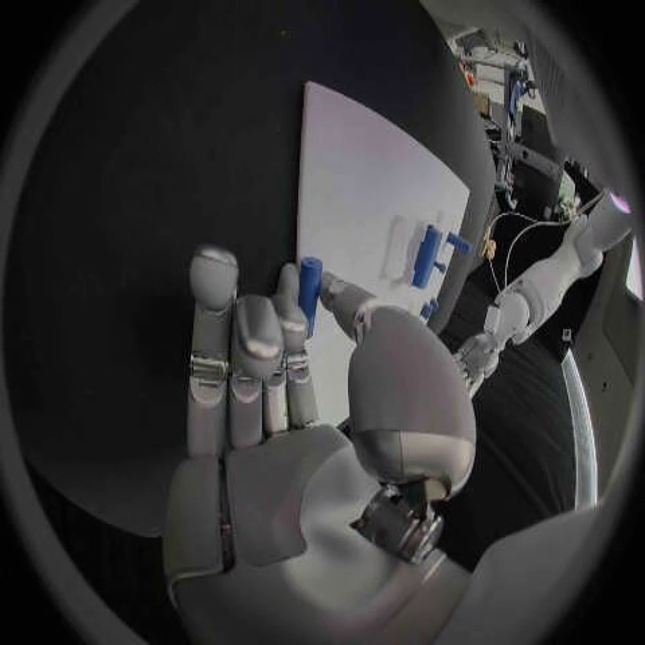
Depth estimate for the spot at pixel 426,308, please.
12.2 inches
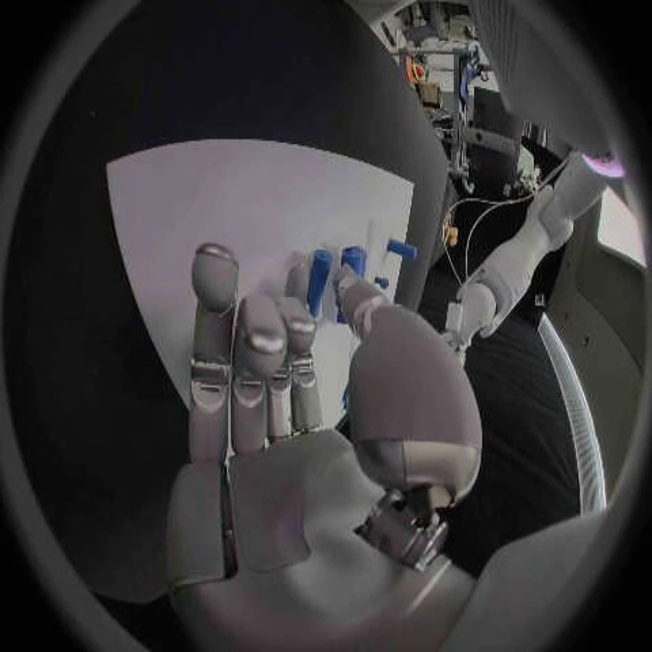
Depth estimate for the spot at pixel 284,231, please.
5.1 inches
